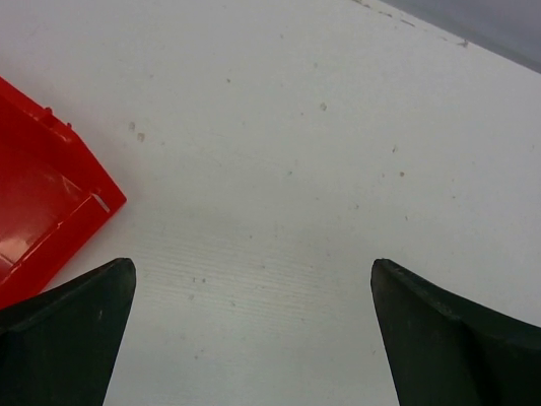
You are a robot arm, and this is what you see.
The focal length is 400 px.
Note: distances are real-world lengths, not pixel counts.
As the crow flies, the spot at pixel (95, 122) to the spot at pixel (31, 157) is 6 centimeters.
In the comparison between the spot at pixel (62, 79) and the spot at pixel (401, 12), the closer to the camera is the spot at pixel (62, 79).
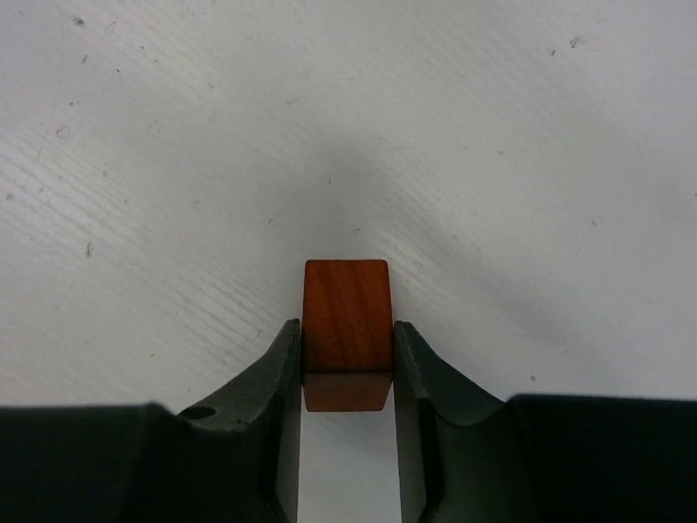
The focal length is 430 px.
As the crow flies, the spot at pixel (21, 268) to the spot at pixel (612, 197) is 21 centimeters.
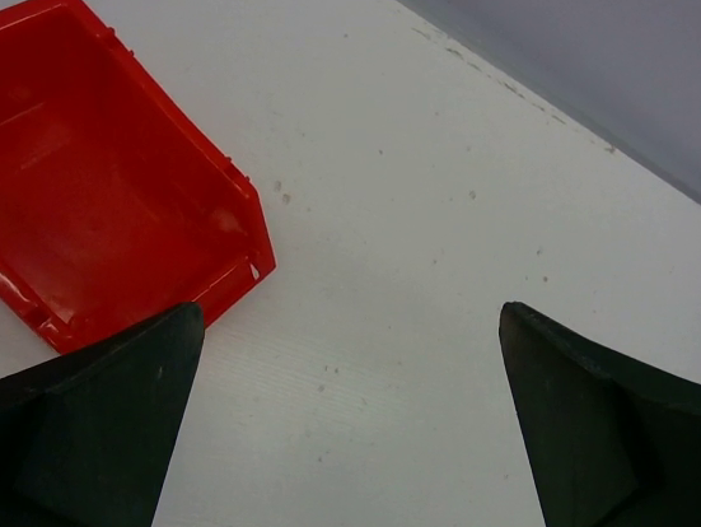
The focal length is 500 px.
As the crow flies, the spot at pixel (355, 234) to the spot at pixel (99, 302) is 18 centimeters.
